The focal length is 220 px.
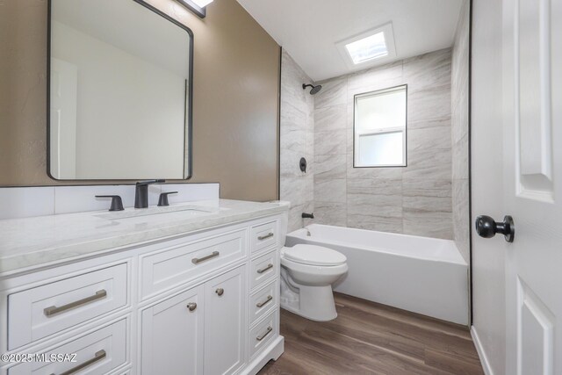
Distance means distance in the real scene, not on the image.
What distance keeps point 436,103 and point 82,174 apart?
9.87 ft

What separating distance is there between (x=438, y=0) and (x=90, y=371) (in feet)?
9.32

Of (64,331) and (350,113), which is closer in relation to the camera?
(64,331)

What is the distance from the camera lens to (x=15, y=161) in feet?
2.72

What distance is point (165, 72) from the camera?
1.34 metres

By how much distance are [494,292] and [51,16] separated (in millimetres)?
2354

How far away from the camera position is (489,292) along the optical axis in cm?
119

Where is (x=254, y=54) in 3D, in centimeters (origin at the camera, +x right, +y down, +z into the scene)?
(-24, -121, 202)

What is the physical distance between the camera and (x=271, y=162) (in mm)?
2250

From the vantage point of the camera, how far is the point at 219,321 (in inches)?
37.9

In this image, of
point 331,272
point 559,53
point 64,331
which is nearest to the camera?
point 559,53

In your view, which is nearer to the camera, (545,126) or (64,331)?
(545,126)

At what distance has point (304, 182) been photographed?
9.46ft

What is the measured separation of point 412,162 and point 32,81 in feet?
9.57

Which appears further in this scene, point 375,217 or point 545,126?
point 375,217

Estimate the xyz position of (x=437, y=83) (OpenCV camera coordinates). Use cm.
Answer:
(166, -110, 236)

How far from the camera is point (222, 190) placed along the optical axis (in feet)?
5.55

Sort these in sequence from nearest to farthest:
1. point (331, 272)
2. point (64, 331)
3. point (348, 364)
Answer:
point (64, 331), point (348, 364), point (331, 272)

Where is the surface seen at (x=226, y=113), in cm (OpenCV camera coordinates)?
(-42, -57, 171)

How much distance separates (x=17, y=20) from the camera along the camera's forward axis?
2.74ft

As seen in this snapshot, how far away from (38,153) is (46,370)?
2.60 ft

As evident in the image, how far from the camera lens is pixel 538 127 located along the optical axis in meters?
0.44

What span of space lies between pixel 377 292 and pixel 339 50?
7.96ft
